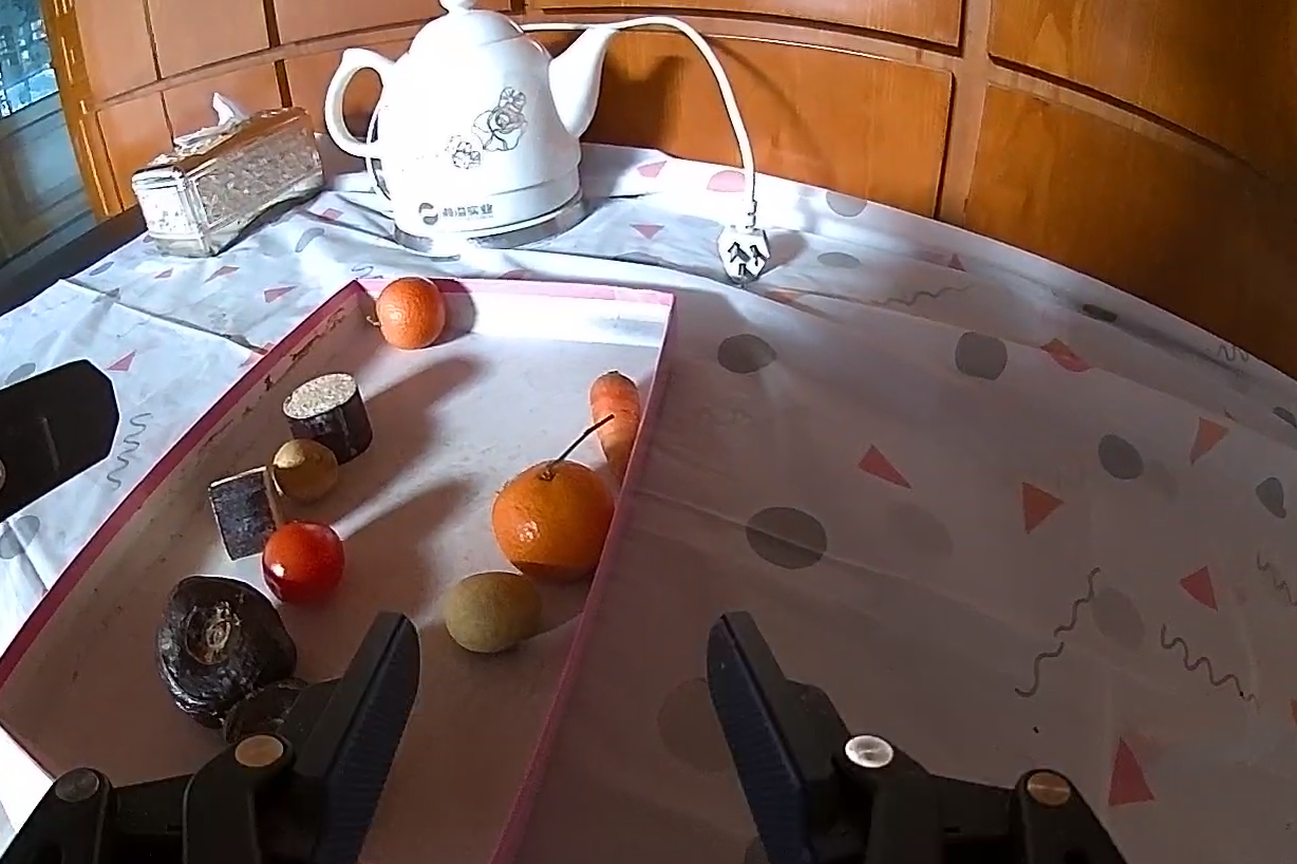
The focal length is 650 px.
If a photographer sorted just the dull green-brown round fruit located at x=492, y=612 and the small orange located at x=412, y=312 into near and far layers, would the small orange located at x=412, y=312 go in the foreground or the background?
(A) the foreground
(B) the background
B
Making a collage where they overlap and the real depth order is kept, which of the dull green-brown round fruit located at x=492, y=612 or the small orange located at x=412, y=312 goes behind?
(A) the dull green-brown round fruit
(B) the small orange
B
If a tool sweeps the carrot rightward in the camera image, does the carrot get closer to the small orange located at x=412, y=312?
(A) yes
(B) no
B
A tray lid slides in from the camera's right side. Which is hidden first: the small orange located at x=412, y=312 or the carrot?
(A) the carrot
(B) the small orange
A
